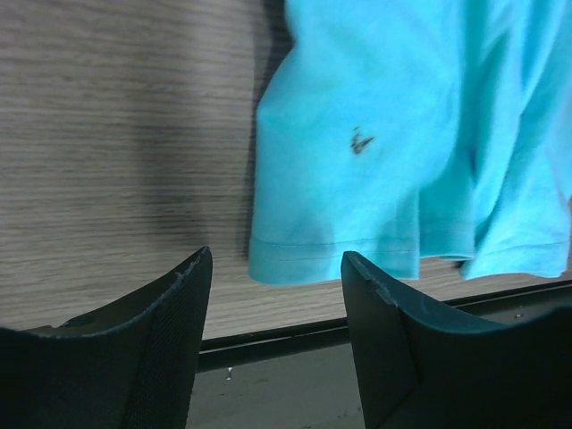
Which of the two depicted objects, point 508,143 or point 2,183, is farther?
point 508,143

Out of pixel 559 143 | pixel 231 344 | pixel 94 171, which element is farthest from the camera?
pixel 559 143

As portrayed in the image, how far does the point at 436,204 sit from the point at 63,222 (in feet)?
0.560

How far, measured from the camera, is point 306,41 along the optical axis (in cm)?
12.7

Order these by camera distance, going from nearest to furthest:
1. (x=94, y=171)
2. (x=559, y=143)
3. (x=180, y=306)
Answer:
1. (x=180, y=306)
2. (x=94, y=171)
3. (x=559, y=143)

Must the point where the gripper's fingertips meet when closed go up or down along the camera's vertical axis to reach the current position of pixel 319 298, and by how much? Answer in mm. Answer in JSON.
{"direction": "down", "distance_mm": 25}

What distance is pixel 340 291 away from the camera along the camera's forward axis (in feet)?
0.625

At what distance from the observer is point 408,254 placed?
7.06 inches

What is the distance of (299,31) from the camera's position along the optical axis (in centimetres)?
12.4

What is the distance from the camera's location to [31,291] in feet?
0.432

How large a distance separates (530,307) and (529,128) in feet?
0.510

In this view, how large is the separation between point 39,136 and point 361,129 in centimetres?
12.2

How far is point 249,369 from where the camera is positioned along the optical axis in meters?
0.186

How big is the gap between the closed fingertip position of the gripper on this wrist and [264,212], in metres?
0.021

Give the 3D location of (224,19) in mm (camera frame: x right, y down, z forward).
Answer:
(-22, -69, 121)

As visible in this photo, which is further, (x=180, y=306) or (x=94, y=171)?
(x=94, y=171)

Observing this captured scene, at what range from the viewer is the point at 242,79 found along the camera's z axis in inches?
5.15

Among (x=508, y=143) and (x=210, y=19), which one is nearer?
(x=210, y=19)

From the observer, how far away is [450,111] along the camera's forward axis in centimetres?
17.1

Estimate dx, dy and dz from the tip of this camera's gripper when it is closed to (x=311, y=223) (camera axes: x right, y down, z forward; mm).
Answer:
(14, -15, 10)

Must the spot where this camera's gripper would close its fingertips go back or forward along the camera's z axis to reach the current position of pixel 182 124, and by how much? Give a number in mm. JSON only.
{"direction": "back", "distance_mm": 20}

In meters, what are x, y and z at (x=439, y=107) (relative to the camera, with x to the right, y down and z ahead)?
(0.073, -0.052, 0.168)

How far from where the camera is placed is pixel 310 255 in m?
0.162

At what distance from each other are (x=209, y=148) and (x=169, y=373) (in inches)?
3.18

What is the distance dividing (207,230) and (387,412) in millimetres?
95

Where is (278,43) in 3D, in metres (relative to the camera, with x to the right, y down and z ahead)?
(-0.003, -0.065, 0.131)

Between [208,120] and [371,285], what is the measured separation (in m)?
0.083
